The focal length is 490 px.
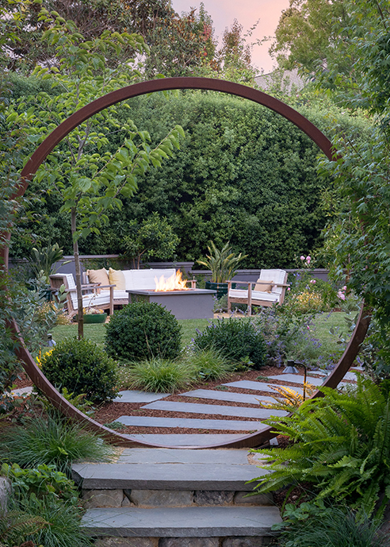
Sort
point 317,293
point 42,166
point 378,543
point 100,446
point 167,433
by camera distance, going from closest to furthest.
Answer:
point 378,543 < point 100,446 < point 167,433 < point 42,166 < point 317,293

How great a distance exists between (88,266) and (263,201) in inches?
196

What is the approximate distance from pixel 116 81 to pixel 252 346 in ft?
10.3

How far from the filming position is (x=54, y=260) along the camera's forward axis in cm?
977

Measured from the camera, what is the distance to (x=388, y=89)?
2.57 metres

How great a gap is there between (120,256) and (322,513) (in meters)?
9.87

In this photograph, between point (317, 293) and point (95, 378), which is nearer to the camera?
point (95, 378)

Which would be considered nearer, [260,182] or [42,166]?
[42,166]

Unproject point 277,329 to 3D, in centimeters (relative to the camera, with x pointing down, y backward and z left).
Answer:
(66, -579, -97)

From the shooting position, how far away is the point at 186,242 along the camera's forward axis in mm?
12602

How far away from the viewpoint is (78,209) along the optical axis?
4925 millimetres

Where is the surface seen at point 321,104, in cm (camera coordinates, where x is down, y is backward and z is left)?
(-492, -1429, -369)

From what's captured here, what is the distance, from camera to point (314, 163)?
13.4 m

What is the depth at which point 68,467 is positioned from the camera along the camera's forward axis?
2.67m

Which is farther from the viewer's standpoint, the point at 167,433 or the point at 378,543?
the point at 167,433

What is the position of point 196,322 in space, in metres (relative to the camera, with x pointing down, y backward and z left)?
(0.86, -8.56, -0.02)

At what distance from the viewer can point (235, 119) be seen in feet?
42.0

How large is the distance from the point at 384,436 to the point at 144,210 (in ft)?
33.2

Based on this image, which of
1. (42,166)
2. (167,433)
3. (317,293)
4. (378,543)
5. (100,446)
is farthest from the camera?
(317,293)

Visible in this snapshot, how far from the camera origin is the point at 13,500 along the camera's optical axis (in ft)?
7.50

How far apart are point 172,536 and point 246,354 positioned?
3.24 meters

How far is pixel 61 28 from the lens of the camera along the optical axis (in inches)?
186

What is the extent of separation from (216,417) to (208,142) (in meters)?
9.71
